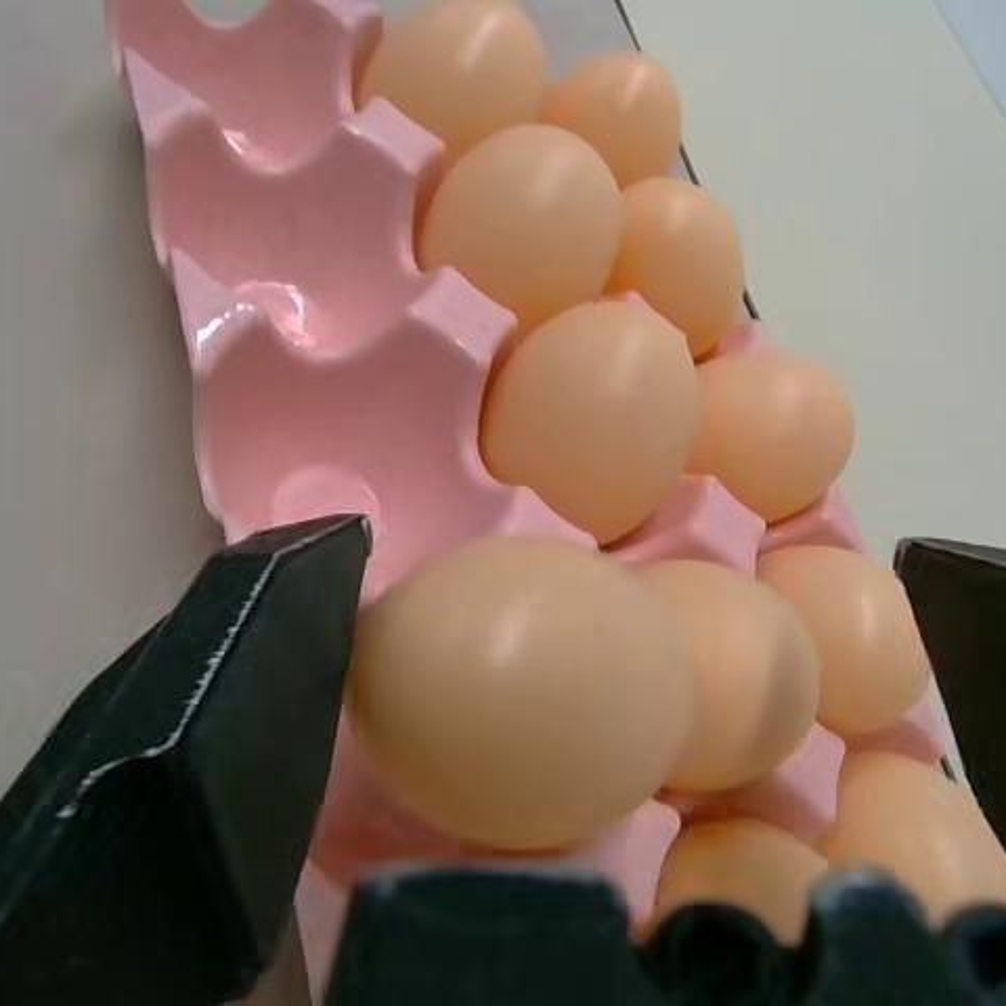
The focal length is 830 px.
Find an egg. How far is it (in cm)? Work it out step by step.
Location: (851, 602)
Edges: (816, 547), (889, 723)
Size in the image = √((889 - 816)² + (723 - 547)²) = 191 px
True size ≈ 3.6 cm
Distance = focal length · true size / size in the image = 830 · 3.6 / 191 = 15.6 cm
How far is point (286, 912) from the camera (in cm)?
7.0
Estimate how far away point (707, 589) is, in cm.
13.3
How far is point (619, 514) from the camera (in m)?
0.147
